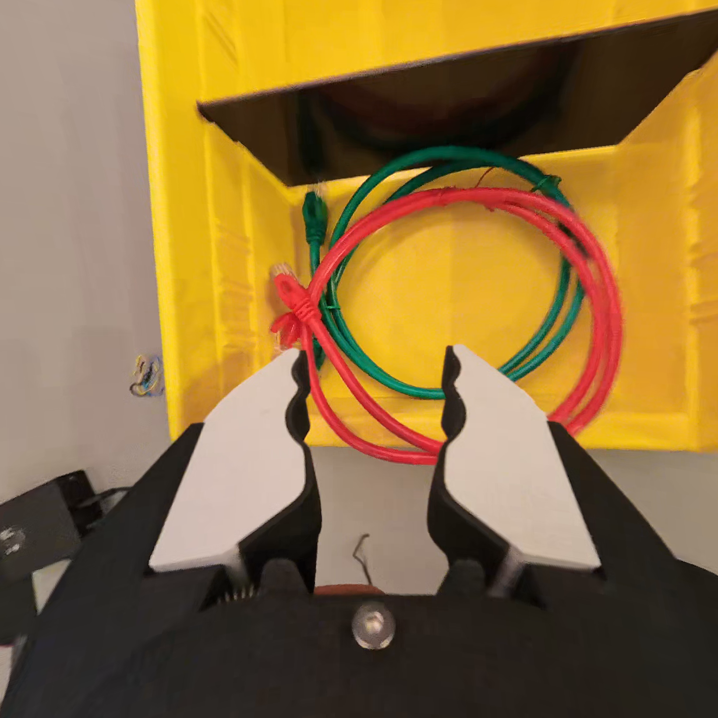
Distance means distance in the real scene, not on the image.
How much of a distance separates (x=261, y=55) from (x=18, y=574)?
0.464m

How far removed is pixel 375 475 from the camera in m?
0.223

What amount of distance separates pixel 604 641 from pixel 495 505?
0.081 ft

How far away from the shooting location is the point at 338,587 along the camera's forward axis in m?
0.226

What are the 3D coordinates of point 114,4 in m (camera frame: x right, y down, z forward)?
(-0.203, -0.296, 0.326)

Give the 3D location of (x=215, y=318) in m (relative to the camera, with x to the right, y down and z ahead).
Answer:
(-0.062, -0.017, 0.158)

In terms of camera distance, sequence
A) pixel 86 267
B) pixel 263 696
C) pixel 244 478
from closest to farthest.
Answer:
pixel 263 696
pixel 244 478
pixel 86 267

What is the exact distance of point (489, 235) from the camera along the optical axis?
0.203m

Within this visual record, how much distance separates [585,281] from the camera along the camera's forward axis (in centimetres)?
16.4

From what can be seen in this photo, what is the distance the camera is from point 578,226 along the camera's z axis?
0.166m

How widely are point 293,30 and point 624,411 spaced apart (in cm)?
28.5

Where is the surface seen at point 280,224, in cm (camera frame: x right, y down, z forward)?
(-4.4, -7.7, 21.1)

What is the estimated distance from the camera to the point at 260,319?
0.189 m

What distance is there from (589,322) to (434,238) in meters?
0.099

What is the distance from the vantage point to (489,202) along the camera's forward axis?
183mm

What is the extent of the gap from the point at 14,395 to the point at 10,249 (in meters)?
0.138

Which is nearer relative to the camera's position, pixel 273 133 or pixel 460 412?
pixel 460 412

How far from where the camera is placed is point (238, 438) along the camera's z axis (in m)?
0.086

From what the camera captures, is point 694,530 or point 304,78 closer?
point 694,530

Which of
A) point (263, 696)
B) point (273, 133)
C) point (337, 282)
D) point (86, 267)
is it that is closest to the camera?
point (263, 696)

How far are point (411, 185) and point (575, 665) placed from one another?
0.208 m

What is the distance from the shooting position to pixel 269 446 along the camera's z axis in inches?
3.27

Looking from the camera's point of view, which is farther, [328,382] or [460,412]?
[328,382]
